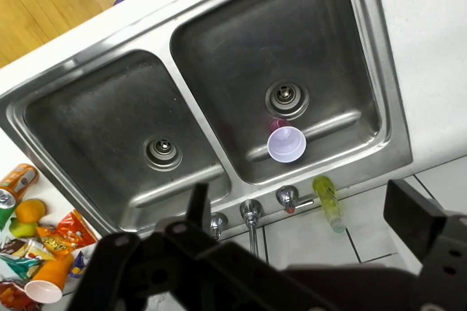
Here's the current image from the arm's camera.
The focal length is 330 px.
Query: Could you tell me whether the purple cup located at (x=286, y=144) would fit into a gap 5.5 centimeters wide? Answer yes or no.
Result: No.
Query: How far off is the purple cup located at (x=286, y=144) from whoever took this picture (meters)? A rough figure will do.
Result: It's roughly 0.80 meters from the lens.
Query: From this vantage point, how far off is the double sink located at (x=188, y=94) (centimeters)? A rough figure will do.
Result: Somewhere near 69 centimeters.
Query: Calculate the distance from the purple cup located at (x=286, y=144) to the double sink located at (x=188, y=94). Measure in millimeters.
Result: roughly 268 millimeters
